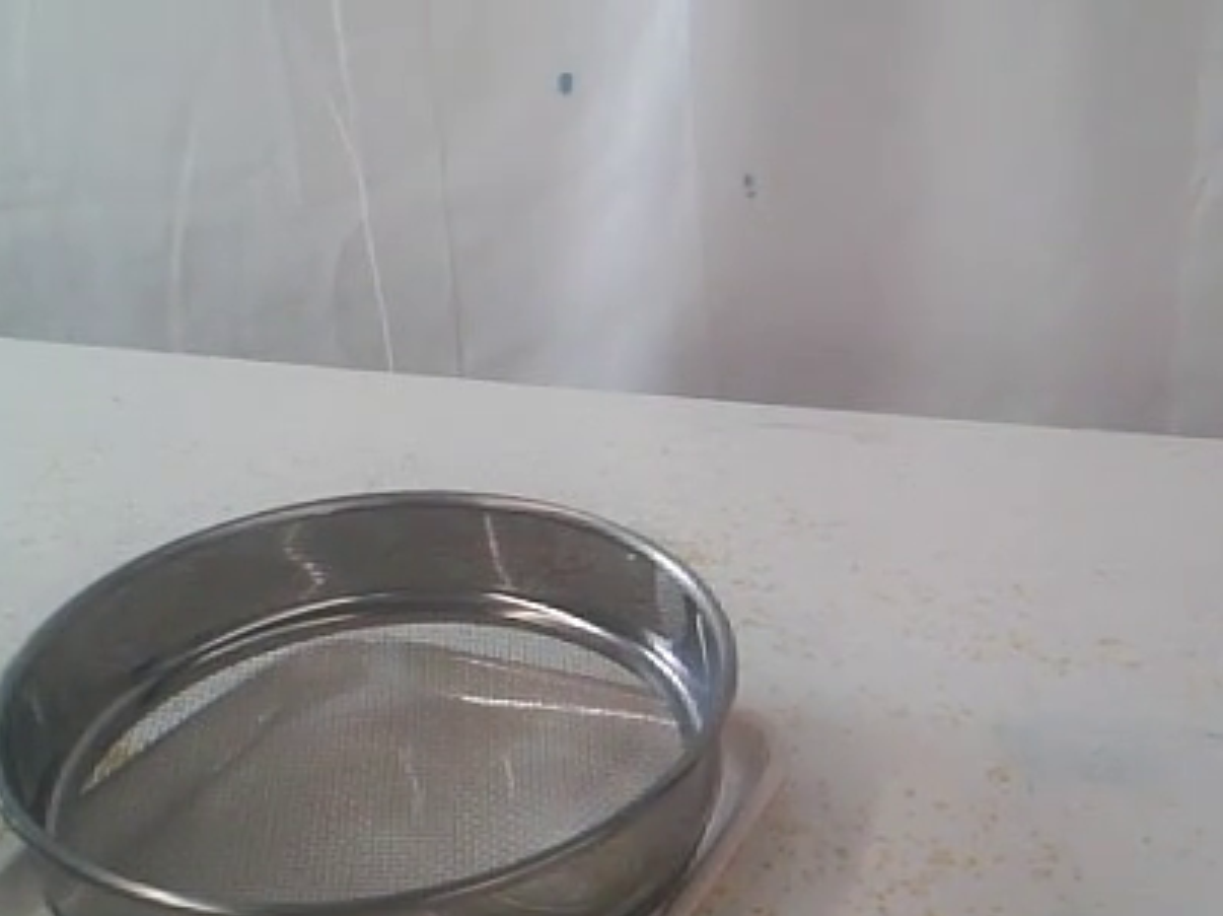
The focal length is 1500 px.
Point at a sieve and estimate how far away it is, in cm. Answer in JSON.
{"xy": [354, 762], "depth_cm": 47.8}
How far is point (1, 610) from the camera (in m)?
0.582
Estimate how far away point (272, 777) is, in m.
0.471
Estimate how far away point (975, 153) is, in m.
0.689
